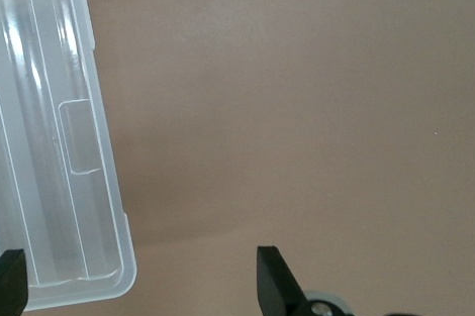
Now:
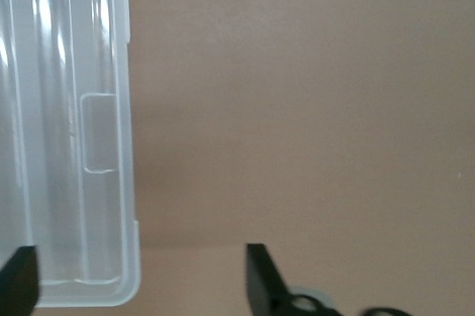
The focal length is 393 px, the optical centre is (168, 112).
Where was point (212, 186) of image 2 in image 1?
[201, 176]
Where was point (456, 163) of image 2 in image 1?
[430, 122]
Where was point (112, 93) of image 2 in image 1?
[86, 98]
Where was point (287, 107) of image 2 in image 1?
[260, 91]
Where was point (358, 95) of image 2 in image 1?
[326, 71]
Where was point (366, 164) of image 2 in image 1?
[344, 135]
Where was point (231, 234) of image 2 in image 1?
[226, 220]
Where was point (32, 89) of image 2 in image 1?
[13, 105]
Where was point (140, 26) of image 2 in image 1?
[111, 35]
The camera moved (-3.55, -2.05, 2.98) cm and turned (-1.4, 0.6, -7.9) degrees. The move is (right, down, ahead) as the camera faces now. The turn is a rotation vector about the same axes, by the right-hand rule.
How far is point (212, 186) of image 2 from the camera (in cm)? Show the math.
Same point in image 1: (201, 176)
Lens distortion: small
Corrected for the turn = (201, 176) rotated by (1.4, -0.6, 7.9) degrees = (188, 170)
Disparity in x = 188 − 212 = -24 px
Pixels from centre = 188 − 168 = 20 px
Depth = (focal length × move right − pixels from centre × move ahead) ÷ disparity = (393 × (-3.55) − 20 × 2.98) ÷ (-24) = (-1395.15 − 59.6) ÷ (-24) = -1454.75 ÷ (-24) = 60.6 cm
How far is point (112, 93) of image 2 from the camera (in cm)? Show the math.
Same point in image 1: (86, 98)
Lens distortion: small
Corrected for the turn = (86, 98) rotated by (1.4, -0.6, 7.9) degrees = (85, 77)
Disparity in x = 85 − 112 = -27 px
Pixels from centre = 85 − 168 = -83 px
Depth = (focal length × move right − pixels from centre × move ahead) ÷ disparity = (393 × (-3.55) − (-83) × 2.98) ÷ (-27) = (-1395.15 − (-247.34)) ÷ (-27) = -1147.81 ÷ (-27) = 42.5 cm
